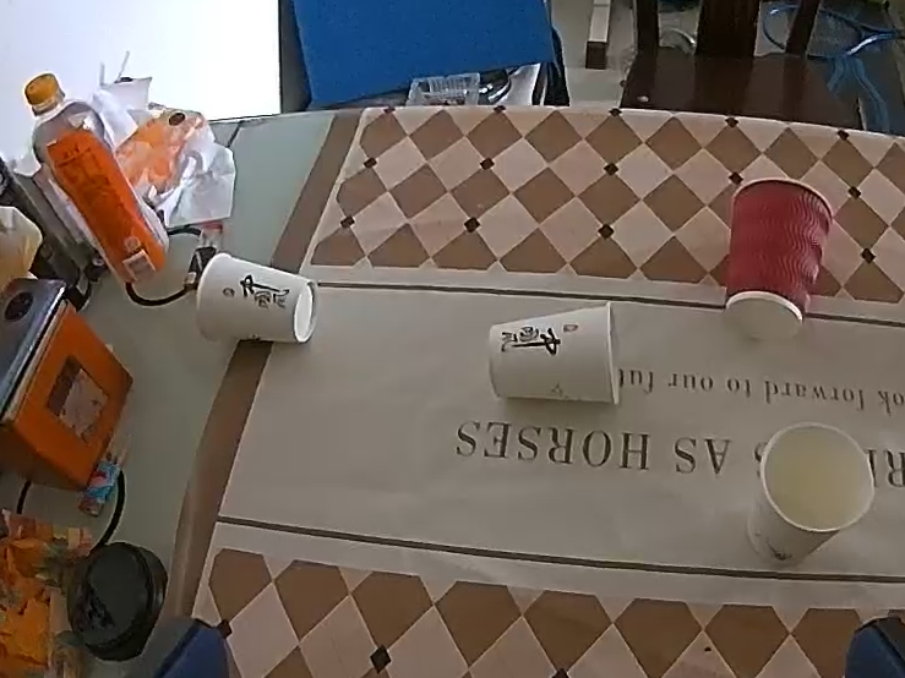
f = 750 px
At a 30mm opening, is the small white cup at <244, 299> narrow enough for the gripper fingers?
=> no
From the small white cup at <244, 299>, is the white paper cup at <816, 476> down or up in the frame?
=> down
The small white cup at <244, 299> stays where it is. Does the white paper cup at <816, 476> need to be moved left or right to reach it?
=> left
